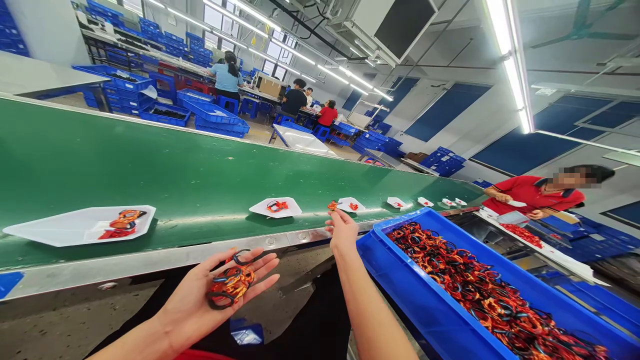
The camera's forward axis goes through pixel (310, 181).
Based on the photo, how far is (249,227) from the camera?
0.360 m

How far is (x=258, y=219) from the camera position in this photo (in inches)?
15.53

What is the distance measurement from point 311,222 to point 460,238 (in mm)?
551

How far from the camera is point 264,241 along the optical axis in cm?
33.5

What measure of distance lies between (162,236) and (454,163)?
10.084 meters

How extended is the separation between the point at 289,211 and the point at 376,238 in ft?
0.753

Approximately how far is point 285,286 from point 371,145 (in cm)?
458.6

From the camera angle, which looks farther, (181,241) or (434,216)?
(434,216)

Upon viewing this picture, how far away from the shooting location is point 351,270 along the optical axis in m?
0.284

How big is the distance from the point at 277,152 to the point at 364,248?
0.630 meters

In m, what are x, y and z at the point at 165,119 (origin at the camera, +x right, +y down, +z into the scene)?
(-1.884, -1.069, 2.037)

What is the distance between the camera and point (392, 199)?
779 millimetres

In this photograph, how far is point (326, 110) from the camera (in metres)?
3.796

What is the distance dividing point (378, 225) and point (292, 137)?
3.982 m

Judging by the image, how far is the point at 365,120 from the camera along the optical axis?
5.584 metres

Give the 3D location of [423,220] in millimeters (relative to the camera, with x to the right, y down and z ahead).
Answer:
(454, 209, 627)

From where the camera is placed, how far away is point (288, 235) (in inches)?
14.85

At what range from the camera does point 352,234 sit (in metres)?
0.340

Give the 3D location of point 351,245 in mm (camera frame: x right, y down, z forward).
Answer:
(85, 173, 319)
